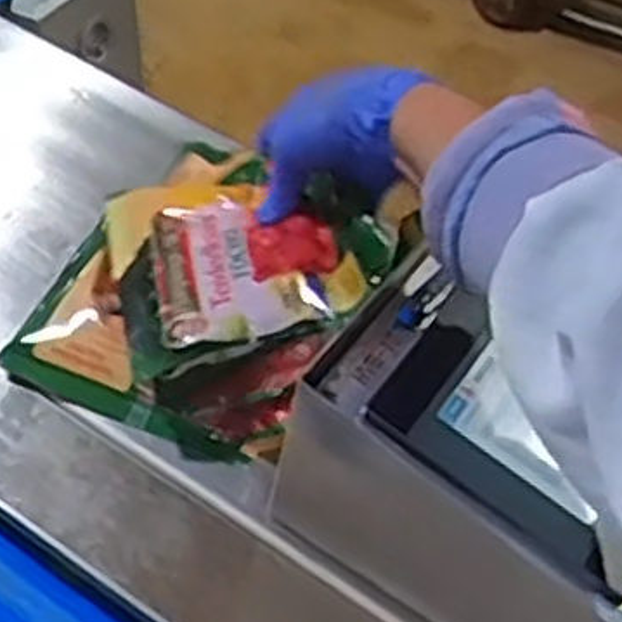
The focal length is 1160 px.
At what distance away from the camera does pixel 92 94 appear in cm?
83.3

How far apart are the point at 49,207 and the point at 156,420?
19.1 cm

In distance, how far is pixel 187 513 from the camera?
61.7 cm

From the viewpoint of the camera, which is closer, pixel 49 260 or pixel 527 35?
pixel 49 260

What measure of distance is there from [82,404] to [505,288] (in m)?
0.28

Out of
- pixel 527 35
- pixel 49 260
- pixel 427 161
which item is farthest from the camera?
pixel 527 35

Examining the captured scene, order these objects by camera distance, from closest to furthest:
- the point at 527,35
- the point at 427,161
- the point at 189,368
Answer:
1. the point at 427,161
2. the point at 189,368
3. the point at 527,35

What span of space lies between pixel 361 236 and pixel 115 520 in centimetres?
20.4

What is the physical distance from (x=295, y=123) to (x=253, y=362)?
0.425 ft

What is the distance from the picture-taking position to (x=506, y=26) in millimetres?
2223

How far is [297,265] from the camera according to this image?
62.9cm

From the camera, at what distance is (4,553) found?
0.63 m

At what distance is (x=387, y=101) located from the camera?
0.58 m

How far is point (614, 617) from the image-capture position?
0.53 metres

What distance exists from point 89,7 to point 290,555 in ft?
3.28

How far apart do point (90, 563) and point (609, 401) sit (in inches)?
11.62

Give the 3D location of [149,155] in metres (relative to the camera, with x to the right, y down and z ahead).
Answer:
(-0.112, -0.108, 0.797)

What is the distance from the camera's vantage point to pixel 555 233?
45.2 cm

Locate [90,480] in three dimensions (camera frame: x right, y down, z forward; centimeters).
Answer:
(-11.8, 9.1, 61.7)

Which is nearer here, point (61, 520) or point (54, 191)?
point (61, 520)

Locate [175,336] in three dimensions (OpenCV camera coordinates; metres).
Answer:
(-0.071, 0.014, 0.608)

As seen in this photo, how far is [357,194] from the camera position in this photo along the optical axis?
0.65 m
